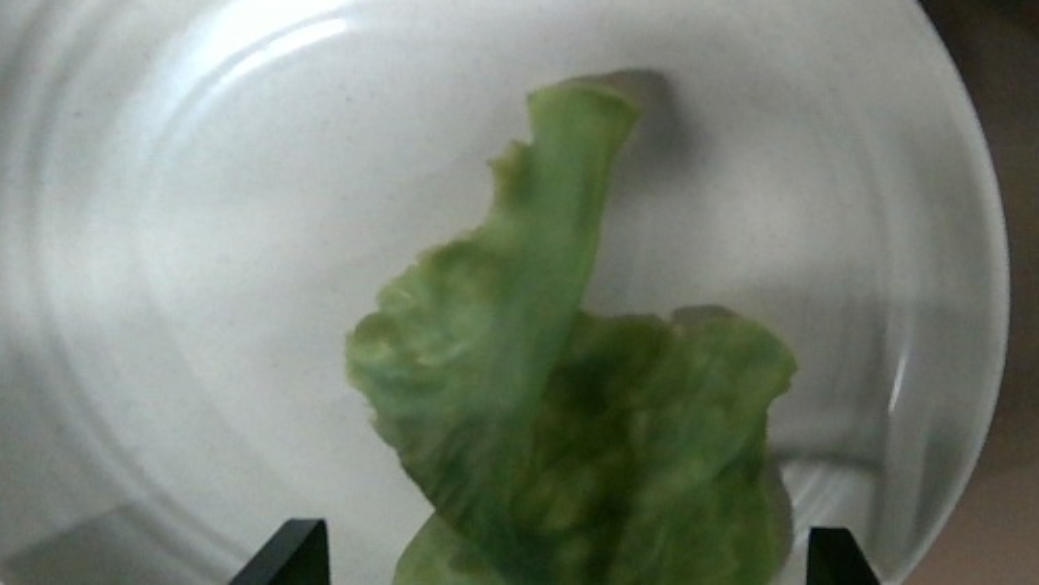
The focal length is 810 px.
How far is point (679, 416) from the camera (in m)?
0.141
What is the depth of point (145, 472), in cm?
17.0
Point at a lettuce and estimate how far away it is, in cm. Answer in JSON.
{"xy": [583, 579], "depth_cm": 13.8}
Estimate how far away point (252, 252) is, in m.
0.152
